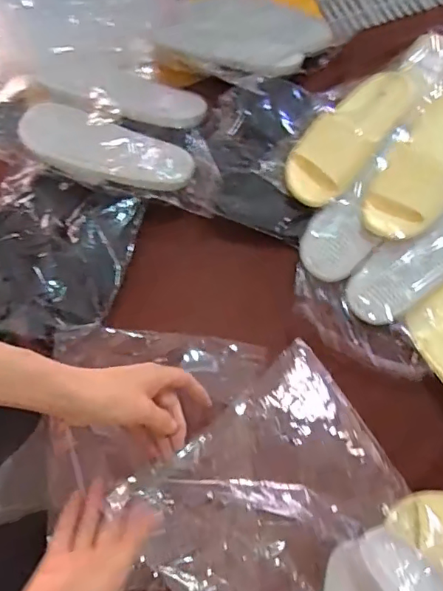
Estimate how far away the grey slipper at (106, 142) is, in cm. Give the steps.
Edge pixels: (18, 122), (186, 184)
True span across the line of sight ≈ 26.5 cm
Apparent span = √((186 - 18)² + (184 - 122)²) = 179 px
Focal length ≈ 510 px
Depth = focal length × true span / apparent span = 510 × 26.5 / 179 = 75.5 cm
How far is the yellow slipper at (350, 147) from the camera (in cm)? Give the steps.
Edge pixels: (397, 71), (296, 199)
True span across the line of sight ≈ 24.3 cm
Apparent span = √((397 - 296)² + (199 - 71)²) = 163 px
Depth = focal length × true span / apparent span = 510 × 24.3 / 163 = 76.0 cm
